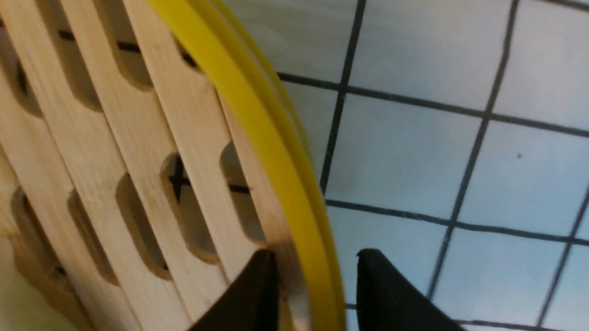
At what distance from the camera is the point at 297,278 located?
120 millimetres

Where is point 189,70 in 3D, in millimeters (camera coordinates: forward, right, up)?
(105, -28, 26)

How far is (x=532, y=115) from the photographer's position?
0.468 ft

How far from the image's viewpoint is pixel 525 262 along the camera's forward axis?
159 mm

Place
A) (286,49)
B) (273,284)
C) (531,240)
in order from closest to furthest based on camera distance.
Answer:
1. (273,284)
2. (286,49)
3. (531,240)

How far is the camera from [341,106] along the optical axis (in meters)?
0.137

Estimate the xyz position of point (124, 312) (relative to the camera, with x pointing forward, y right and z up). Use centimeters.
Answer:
(12.2, -5.2, -4.1)

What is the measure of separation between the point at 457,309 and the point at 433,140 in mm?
69

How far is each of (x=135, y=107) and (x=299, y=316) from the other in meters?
0.075

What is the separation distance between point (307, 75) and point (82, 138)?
0.067 m

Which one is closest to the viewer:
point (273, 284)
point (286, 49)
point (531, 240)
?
point (273, 284)

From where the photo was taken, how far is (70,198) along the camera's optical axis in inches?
4.43

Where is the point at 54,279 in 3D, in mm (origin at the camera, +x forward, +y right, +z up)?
(118, -70, -30)

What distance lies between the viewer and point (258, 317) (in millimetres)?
83

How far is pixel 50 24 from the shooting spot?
0.331 ft

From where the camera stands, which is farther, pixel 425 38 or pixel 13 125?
pixel 425 38

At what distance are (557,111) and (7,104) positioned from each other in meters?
0.165

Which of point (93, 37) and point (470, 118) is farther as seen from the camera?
point (470, 118)

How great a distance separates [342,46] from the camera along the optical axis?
132 millimetres

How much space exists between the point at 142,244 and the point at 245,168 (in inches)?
1.51

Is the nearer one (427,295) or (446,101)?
(446,101)

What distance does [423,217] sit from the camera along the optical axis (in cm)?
15.0

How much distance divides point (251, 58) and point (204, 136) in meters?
0.042
